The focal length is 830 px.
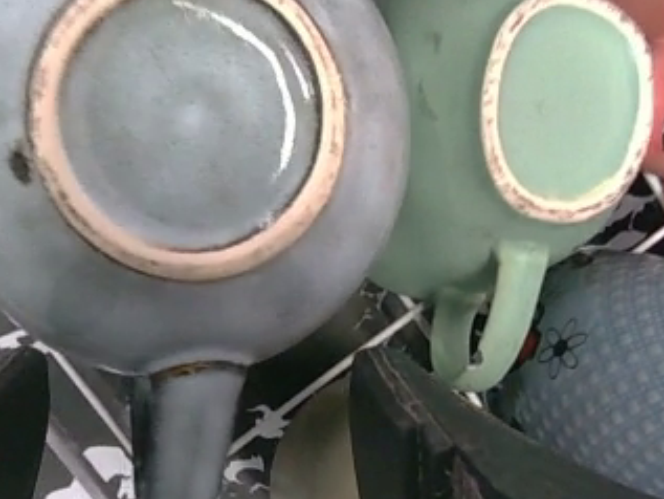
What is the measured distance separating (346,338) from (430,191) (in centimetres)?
10.1

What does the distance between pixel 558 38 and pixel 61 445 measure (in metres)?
0.19

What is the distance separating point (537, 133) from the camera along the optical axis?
0.18m

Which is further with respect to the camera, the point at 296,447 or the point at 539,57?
the point at 296,447

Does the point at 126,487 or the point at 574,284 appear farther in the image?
the point at 126,487

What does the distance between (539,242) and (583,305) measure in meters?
0.03

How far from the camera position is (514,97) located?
0.18m

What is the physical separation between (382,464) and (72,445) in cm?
16.1

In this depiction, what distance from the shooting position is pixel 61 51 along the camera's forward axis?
0.424ft

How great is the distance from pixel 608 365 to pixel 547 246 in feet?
0.11

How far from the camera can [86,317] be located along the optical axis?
14.0 centimetres

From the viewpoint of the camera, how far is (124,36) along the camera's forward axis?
132mm

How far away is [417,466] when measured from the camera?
0.11 metres

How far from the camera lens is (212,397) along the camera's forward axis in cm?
15.1

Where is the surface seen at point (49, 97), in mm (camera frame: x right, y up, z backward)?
(-45, 24, -129)

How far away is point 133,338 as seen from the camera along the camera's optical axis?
0.14 metres

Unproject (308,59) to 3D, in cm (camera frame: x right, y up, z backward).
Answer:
(-0.4, 3.2, -14.1)

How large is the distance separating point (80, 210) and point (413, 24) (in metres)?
0.10

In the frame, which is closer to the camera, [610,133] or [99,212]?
[99,212]

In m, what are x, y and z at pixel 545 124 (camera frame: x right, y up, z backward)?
(0.045, 0.026, -0.181)

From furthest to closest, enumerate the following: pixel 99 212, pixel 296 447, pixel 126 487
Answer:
pixel 126 487 > pixel 296 447 > pixel 99 212

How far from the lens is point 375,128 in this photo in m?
0.15

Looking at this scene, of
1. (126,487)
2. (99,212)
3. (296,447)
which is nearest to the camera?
(99,212)
